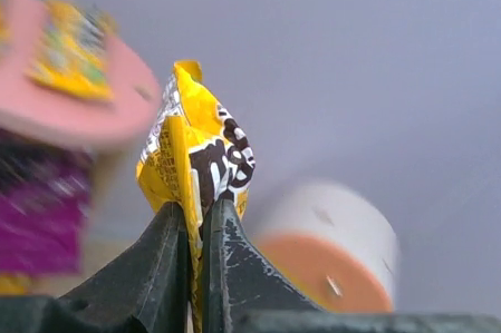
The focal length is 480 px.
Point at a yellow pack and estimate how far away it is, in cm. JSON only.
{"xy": [70, 64], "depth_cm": 38.9}
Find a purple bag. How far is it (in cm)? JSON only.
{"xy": [8, 217], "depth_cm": 40.9}
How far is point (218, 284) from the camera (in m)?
0.083
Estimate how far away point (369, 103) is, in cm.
72.1
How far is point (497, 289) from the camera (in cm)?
80.1
